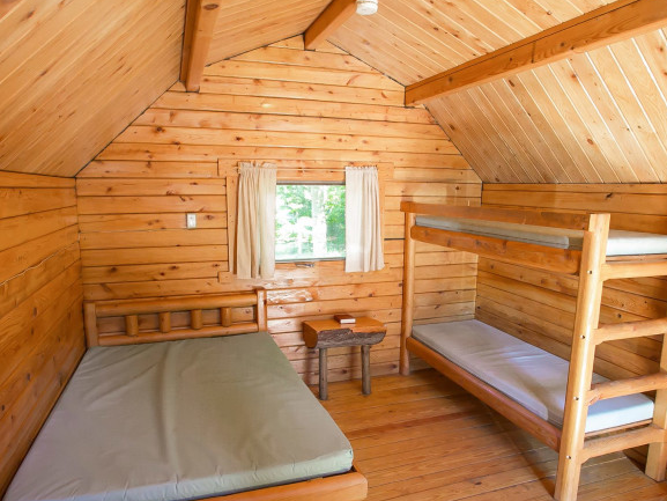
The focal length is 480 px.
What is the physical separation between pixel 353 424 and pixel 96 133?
8.33 ft

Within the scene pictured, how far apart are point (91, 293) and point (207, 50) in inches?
77.0

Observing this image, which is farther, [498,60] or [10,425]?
[498,60]

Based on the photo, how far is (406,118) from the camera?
4049 millimetres

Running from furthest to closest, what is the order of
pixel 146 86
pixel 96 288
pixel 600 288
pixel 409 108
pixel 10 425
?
pixel 409 108
pixel 96 288
pixel 146 86
pixel 600 288
pixel 10 425

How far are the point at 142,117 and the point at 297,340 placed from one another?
2.07 meters

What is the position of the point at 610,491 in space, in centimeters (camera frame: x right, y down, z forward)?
(155, 134, 268)

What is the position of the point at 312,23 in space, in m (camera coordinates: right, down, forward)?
(-0.15, -1.60, 3.38)

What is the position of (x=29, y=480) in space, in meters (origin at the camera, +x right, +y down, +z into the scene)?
(-1.14, 0.86, 1.75)

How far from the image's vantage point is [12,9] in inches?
44.8

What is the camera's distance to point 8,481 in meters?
1.80

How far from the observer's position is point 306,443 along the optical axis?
6.75 feet

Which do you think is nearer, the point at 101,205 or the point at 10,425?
the point at 10,425

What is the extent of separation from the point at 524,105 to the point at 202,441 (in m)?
2.73

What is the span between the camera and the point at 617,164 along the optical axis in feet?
9.68

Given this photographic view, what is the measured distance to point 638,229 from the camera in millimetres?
2943

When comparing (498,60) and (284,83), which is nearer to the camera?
(498,60)

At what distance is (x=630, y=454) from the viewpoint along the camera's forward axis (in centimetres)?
304

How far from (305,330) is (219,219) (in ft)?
3.62

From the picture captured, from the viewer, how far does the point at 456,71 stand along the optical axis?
318 centimetres

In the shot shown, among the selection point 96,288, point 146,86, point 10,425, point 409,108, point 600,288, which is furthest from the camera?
point 409,108

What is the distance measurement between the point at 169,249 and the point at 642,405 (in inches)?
127

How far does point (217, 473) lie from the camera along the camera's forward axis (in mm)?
1843
